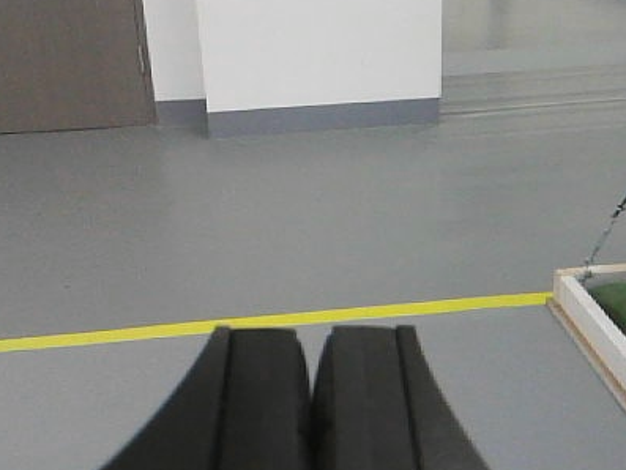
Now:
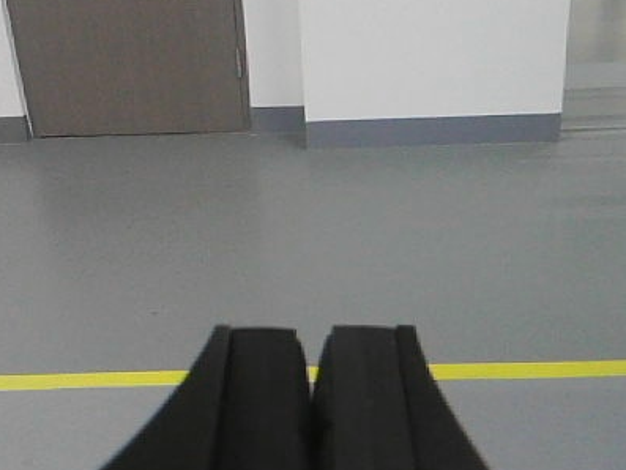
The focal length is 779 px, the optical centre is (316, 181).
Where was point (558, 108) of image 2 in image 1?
[437, 93]
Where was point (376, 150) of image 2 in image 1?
[274, 137]
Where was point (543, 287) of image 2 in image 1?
[418, 244]
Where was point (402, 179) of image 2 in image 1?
[298, 160]
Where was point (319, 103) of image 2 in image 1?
[219, 95]
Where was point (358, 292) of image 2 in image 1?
[256, 257]
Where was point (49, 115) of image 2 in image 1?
out of view
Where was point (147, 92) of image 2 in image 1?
[52, 90]
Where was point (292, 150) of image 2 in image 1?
[196, 140]
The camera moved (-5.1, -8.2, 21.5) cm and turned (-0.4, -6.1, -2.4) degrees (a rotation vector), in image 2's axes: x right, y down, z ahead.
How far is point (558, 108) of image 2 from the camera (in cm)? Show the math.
Match in image 1: (437, 93)
Lens distortion: small
With the camera's turn undone = (437, 93) rotated by (0.4, 6.1, 2.4) degrees = (528, 92)
Disparity in x = 528 − 558 = -30 px
Pixels from centre = 528 − 316 = 212 px
Depth = (focal length × move right − pixels from centre × move ahead) ÷ disparity = (779 × (-5.1) − 212 × 21.5) ÷ (-30) = (-3972.9 − 4558) ÷ (-30) = -8530.9 ÷ (-30) = 284.4 cm
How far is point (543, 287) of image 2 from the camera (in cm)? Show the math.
Match in image 1: (418, 244)
Lens distortion: small
With the camera's turn undone = (418, 244) rotated by (0.4, 6.1, 2.4) degrees = (501, 246)
Disparity in x = 501 − 543 = -42 px
Pixels from centre = 501 − 316 = 185 px
Depth = (focal length × move right − pixels from centre × move ahead) ÷ disparity = (779 × (-5.1) − 185 × 21.5) ÷ (-42) = (-3972.9 − 3977.5) ÷ (-42) = -7950.4 ÷ (-42) = 189.3 cm
